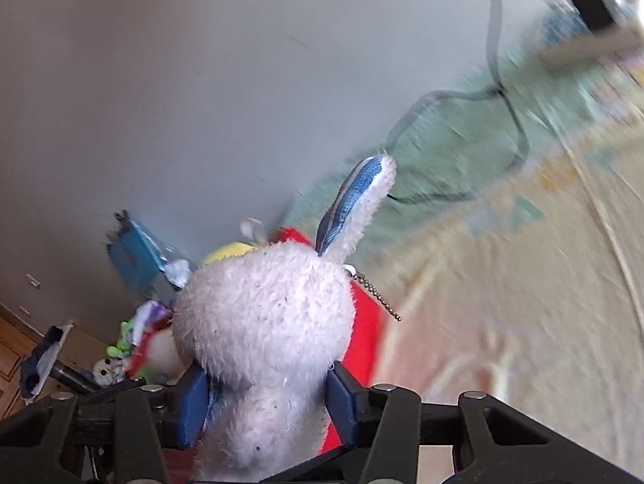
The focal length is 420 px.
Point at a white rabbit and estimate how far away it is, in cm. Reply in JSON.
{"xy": [265, 320], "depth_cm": 12.0}
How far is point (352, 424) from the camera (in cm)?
9.6
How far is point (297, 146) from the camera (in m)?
0.777
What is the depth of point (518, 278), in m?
0.274
